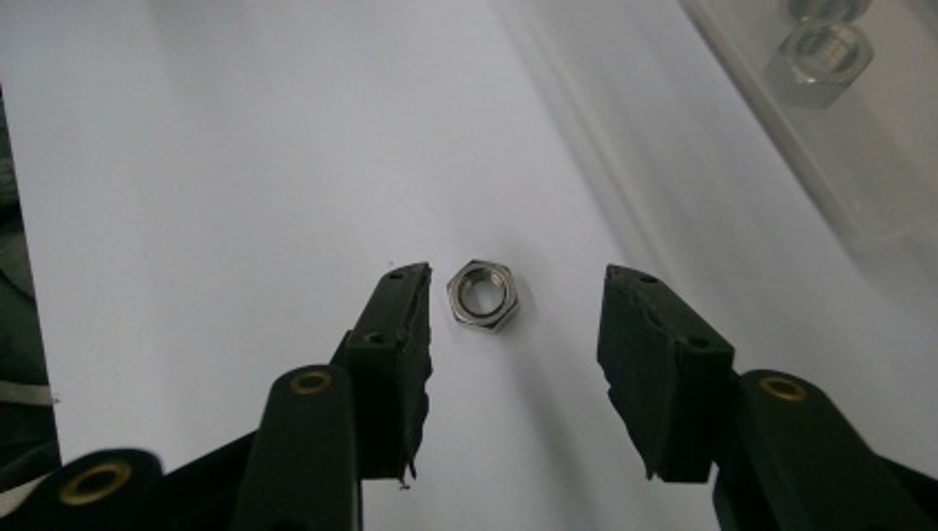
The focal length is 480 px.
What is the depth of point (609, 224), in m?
0.17
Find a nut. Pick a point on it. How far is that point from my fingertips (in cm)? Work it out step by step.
Where the fingertips would meet: at (506, 293), depth ~ 11.2 cm
Nut: at (481, 271), depth ~ 16.0 cm
Forward = object depth - fingertip depth = 16.0 - 11.2 = 4.8 cm
Right of the fingertips ~ -0.5 cm
Down from the fingertips ~ -0.5 cm
Straight-line distance = sqrt(forward**2 + right**2 + down**2) = sqrt(4.8**2 + (-0.5)**2 + (-0.5)**2) = 4.9 cm
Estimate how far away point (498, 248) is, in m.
0.17
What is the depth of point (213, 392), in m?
0.17
